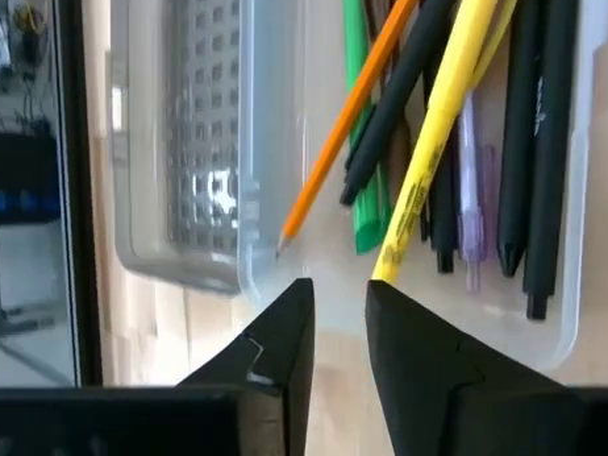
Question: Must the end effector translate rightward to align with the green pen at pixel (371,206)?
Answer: yes

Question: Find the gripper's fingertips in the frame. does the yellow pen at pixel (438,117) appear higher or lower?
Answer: higher

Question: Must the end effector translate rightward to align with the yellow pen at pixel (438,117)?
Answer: yes

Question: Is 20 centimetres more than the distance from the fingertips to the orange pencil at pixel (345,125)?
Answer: yes

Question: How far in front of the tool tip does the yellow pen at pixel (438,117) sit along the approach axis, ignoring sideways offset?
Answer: about 2.2 inches

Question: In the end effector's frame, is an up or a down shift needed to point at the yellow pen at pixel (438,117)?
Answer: up

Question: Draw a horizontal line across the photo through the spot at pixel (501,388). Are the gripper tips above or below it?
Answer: above

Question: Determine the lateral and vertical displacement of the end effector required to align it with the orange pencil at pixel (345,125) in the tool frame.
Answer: 0.3 inches right, then 1.3 inches up

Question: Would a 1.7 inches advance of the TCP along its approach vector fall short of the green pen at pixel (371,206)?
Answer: yes

